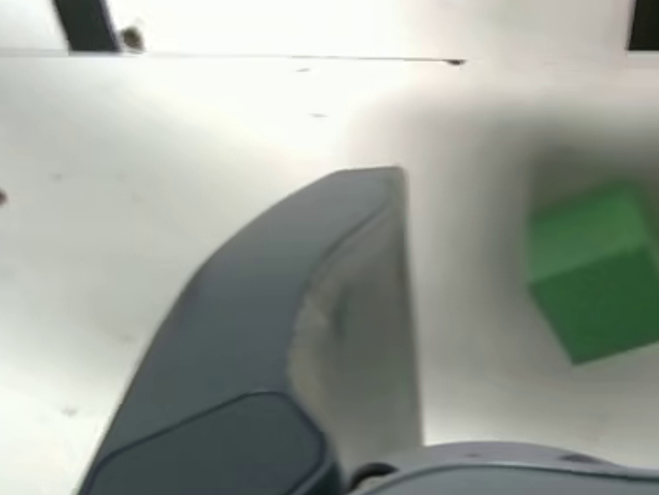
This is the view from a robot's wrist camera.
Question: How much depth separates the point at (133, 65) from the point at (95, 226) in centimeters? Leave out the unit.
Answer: 4.9

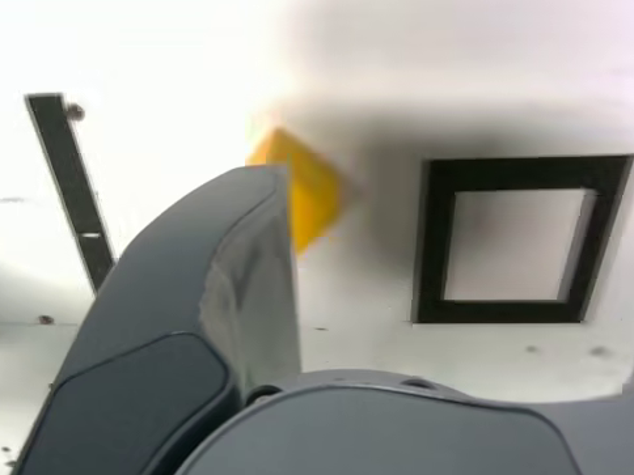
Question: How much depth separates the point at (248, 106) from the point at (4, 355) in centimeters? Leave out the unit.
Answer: 10.3

